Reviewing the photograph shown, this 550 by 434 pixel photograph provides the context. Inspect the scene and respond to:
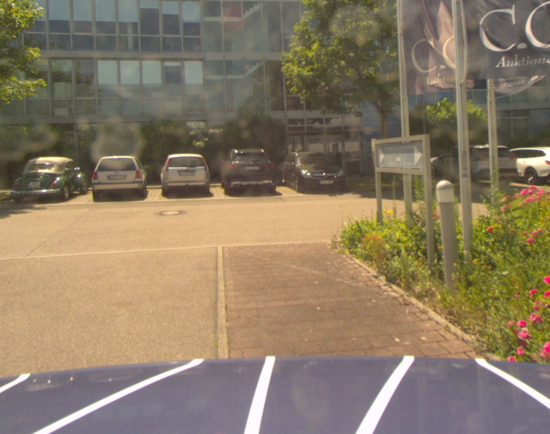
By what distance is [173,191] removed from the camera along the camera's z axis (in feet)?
47.9

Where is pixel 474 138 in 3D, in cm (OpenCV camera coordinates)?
(1050, -415, 2136)

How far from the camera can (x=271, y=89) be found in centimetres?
2551

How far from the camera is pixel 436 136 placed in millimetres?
21251

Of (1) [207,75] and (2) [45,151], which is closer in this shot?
(2) [45,151]

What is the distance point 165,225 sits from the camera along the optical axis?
32.1 feet

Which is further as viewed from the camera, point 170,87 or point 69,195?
point 170,87

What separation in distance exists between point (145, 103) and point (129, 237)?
16.3 metres

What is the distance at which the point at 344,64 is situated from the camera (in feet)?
55.2

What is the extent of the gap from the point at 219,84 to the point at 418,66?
21.1 metres

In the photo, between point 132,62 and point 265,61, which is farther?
point 265,61

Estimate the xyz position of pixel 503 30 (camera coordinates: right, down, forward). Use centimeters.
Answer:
(250, -204, 426)

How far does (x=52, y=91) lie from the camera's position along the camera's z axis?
70.0 ft

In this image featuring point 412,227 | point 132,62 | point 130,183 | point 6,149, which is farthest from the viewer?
point 132,62

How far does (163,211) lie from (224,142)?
9947mm

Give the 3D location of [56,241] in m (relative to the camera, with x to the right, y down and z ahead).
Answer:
(-4.42, 0.46, 8.35)

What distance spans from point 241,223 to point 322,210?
2.84 metres

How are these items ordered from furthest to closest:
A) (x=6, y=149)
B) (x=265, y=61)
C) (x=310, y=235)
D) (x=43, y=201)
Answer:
(x=265, y=61) > (x=6, y=149) > (x=43, y=201) > (x=310, y=235)

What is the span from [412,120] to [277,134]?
7895mm

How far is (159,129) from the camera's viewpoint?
63.7 ft

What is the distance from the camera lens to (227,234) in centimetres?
885

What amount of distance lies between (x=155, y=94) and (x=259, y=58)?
6.58m

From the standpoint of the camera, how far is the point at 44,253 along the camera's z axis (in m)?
7.34
